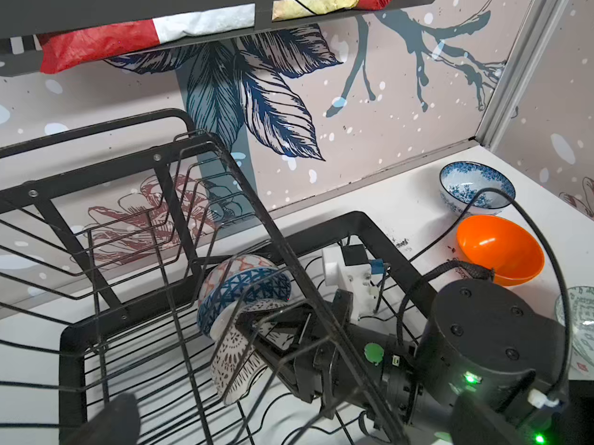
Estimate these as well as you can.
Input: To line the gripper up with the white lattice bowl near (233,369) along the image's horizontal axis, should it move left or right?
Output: Left.
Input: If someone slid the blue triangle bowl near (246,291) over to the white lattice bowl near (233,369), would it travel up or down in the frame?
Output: Down.
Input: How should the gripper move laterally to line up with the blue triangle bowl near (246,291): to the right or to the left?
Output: Left.
